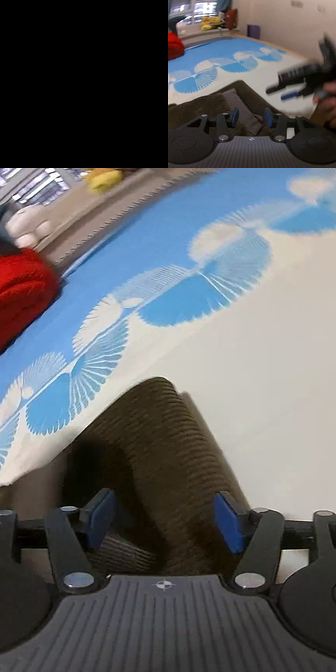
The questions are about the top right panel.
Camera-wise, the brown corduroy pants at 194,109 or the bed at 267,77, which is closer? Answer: brown corduroy pants
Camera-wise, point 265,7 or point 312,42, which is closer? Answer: point 312,42
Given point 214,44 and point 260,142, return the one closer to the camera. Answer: point 260,142
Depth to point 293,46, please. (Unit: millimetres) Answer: 1128
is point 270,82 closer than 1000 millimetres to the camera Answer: Yes
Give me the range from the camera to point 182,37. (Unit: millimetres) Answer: 931
